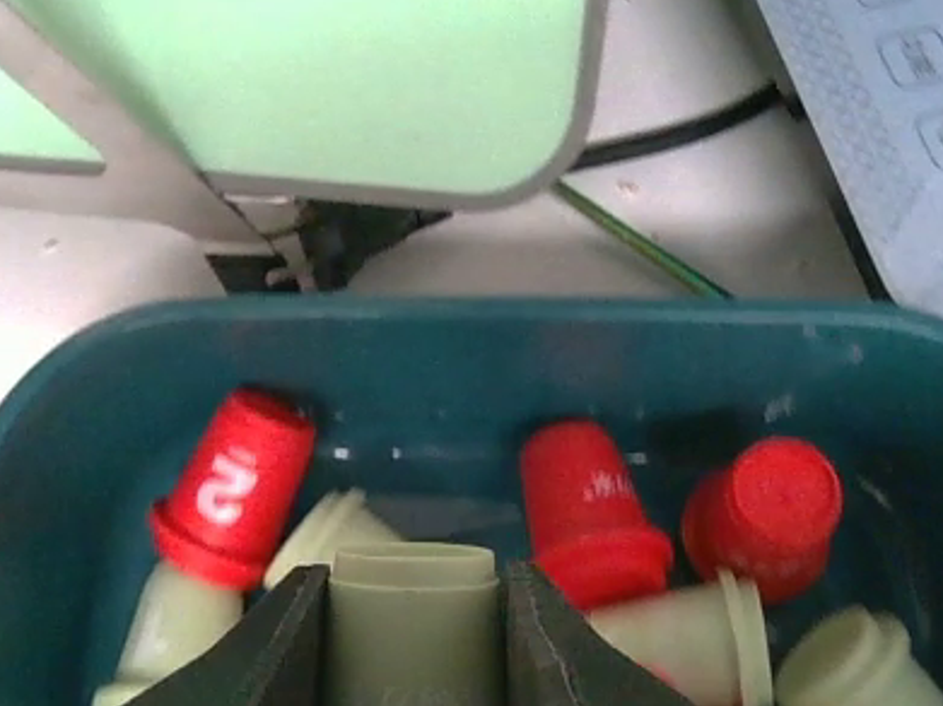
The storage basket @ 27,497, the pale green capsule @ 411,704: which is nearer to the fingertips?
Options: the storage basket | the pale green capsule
the pale green capsule
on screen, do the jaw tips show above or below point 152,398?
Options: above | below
below
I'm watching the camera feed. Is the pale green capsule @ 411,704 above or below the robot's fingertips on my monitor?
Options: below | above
below
